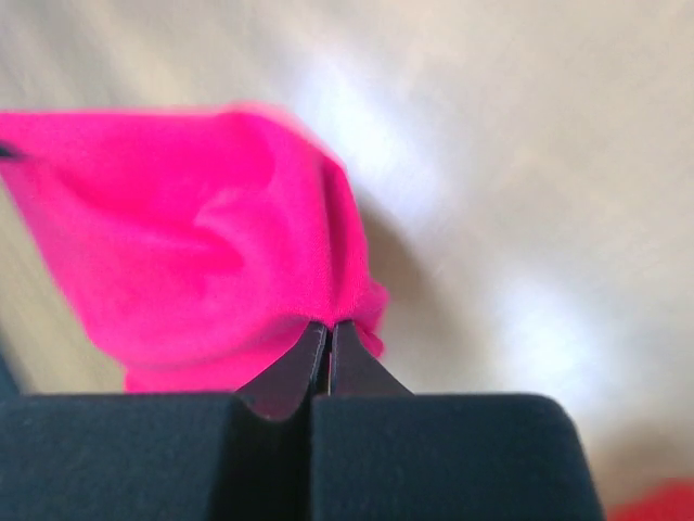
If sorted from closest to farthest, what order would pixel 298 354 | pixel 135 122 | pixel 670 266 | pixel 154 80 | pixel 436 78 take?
pixel 298 354
pixel 135 122
pixel 670 266
pixel 436 78
pixel 154 80

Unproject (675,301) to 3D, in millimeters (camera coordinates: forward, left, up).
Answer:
(287, -222, -26)

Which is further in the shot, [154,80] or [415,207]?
[154,80]

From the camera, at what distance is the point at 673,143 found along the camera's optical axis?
11.44 inches

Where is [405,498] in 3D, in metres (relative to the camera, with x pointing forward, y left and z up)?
(0.030, -0.004, -0.016)

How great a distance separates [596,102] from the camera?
0.996 feet

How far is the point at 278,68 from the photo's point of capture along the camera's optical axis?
366 millimetres

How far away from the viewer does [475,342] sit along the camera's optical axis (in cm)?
31.7

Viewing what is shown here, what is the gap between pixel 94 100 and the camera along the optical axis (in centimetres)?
41.2

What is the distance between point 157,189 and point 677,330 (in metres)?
0.333

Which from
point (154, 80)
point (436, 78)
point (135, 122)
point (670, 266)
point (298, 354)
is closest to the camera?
point (298, 354)

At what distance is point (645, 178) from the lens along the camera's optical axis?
0.965ft

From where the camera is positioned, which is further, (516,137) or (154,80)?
(154,80)

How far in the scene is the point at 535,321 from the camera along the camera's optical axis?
1.010 ft

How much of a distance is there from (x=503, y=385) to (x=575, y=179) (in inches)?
6.24

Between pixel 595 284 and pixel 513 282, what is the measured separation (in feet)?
0.182

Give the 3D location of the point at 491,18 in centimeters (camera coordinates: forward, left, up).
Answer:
(32.4, -10.9, 18.7)

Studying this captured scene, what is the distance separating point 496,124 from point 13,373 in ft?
1.675

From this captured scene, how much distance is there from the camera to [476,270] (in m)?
0.319

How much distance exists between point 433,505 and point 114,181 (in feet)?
0.666

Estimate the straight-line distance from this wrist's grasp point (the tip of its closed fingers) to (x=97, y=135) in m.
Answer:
0.130

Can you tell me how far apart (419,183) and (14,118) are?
0.249 metres

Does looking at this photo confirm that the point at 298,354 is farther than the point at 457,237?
No

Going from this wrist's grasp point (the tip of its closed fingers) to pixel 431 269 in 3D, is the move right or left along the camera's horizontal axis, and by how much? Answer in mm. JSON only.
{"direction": "right", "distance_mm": 68}

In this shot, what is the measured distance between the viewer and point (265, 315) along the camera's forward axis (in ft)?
0.529

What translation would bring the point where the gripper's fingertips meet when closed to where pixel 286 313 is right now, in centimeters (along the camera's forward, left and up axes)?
(0.3, 1.6, 0.2)

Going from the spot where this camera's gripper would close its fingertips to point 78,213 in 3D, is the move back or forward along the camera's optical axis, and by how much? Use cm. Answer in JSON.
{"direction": "forward", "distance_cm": 4.4}
